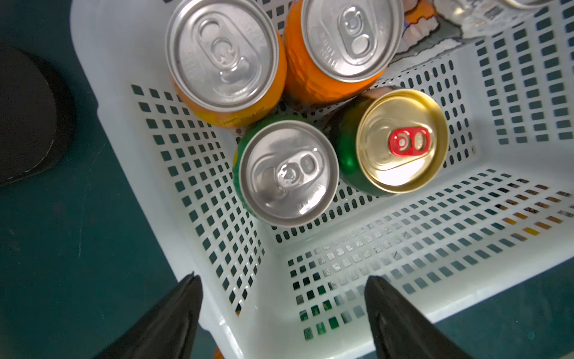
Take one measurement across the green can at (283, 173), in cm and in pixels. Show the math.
Actual size ≈ 5.4 cm
Edges: (255, 216), (315, 127)
Size in the image = √((315 − 255)² + (216 − 127)²) = 107 px
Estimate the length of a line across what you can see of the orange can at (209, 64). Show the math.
Actual size ≈ 5.8 cm
Edges: (168, 64), (286, 64)
Size in the image = 286 − 168 = 118 px
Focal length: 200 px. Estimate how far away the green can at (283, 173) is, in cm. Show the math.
Depth = focal length × actual size / size in the image = 200 × 5.4 / 107 = 10.1 cm
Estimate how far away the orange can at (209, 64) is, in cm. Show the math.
Depth = focal length × actual size / size in the image = 200 × 5.8 / 118 = 9.8 cm
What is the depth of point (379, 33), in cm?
10.1
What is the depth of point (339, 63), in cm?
10.3
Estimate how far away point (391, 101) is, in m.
0.109
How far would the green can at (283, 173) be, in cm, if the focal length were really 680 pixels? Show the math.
Depth = focal length × actual size / size in the image = 680 × 5.4 / 107 = 34.3 cm
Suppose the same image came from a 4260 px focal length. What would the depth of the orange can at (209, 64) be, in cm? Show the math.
Depth = focal length × actual size / size in the image = 4260 × 5.8 / 118 = 209.4 cm
